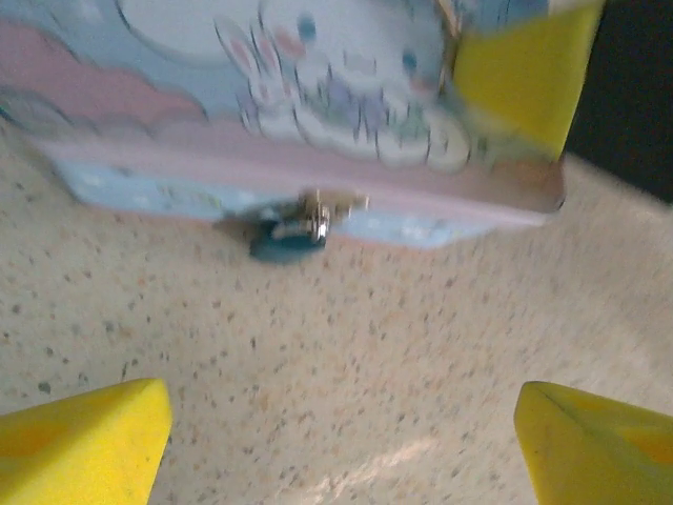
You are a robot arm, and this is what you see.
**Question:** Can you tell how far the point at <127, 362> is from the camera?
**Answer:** 15.1 centimeters.

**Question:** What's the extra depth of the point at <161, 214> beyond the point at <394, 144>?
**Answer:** 4.0 centimeters.

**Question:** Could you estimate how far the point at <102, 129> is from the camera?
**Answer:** 9.2 centimeters.

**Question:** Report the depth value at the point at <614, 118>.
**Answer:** 9.8 centimeters.

